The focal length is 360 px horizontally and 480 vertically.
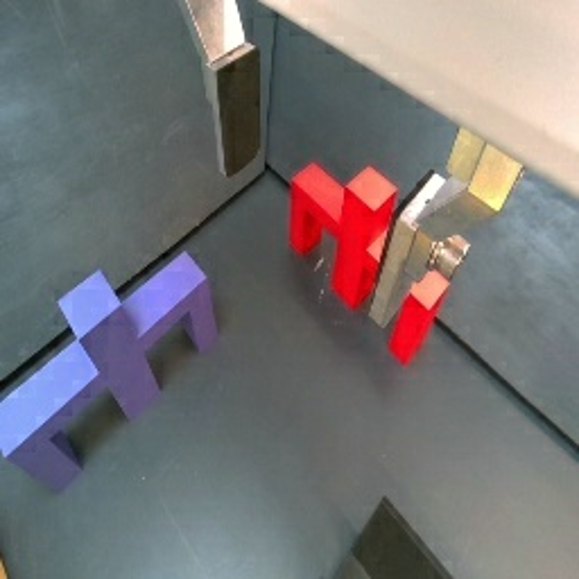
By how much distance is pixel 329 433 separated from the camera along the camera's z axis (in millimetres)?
293

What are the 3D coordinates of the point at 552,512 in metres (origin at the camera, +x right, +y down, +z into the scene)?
(0.204, 0.125, 0.266)

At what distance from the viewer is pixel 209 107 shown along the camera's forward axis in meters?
0.397

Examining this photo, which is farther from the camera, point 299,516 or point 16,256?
point 16,256

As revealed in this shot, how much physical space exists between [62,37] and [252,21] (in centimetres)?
20.7

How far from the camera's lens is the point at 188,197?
38.6 centimetres

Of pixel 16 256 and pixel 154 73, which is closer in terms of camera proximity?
pixel 16 256

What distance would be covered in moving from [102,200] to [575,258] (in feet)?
1.360

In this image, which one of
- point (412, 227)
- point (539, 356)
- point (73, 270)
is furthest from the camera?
point (73, 270)

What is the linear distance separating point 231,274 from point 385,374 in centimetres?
17.0

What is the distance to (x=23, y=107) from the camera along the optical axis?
305mm

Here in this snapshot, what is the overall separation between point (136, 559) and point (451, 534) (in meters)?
0.228

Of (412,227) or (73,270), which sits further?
(73,270)

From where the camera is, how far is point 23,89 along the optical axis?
0.305 meters

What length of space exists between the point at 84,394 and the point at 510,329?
0.342 metres

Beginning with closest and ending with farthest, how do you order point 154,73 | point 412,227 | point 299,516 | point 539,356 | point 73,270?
point 412,227 → point 299,516 → point 539,356 → point 73,270 → point 154,73

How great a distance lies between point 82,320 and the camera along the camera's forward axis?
0.734 ft

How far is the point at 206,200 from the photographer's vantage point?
0.397 meters

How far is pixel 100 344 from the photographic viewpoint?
232 mm

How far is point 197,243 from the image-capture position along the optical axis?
39.1 cm

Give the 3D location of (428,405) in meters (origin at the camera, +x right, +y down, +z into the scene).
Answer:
(0.126, 0.074, 0.305)

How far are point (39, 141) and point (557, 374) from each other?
46.9cm

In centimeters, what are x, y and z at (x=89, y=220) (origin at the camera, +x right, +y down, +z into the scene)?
(-18.4, -5.1, 33.5)
